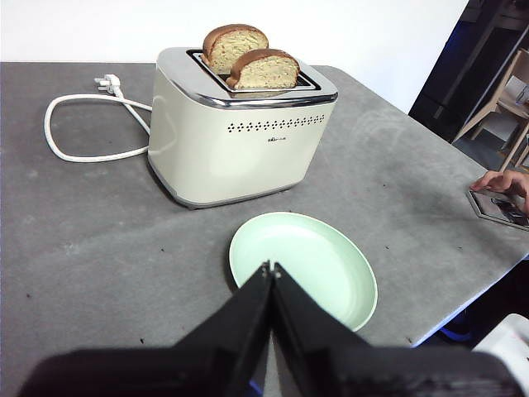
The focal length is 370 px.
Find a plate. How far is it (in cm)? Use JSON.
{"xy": [320, 258], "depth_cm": 53.1}
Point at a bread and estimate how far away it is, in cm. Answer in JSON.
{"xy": [228, 41], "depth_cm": 50.2}
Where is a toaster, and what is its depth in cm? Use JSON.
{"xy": [226, 145], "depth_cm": 47.2}
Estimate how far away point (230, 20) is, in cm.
93.4
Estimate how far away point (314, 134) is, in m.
0.56
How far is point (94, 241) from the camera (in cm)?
45.6
